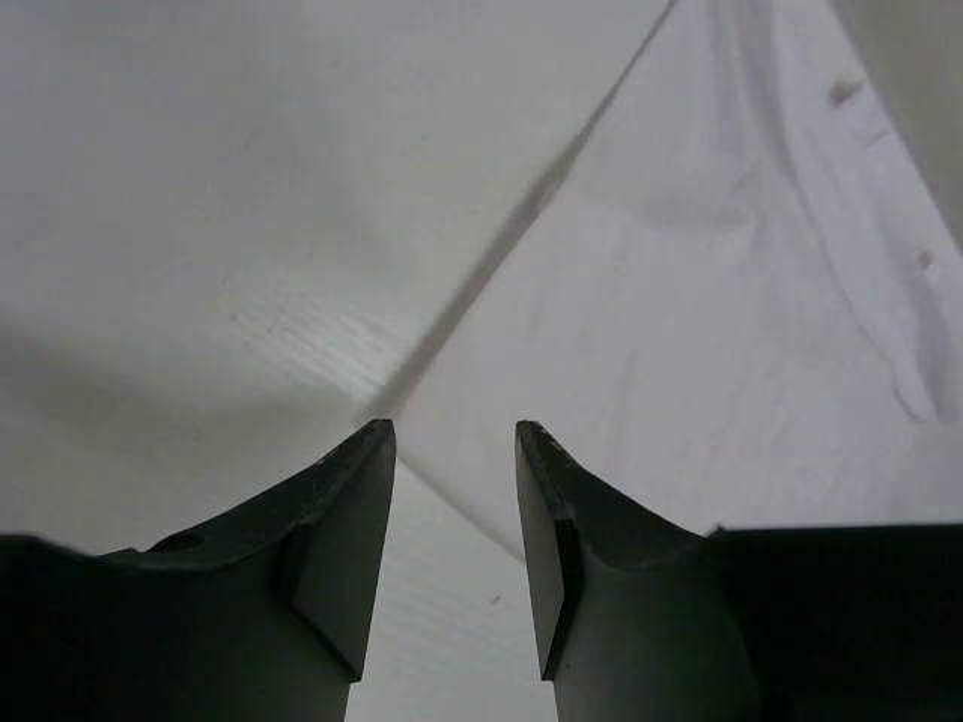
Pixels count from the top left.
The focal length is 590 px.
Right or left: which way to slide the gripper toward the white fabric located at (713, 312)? right
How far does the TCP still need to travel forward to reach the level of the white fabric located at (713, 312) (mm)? 126 mm
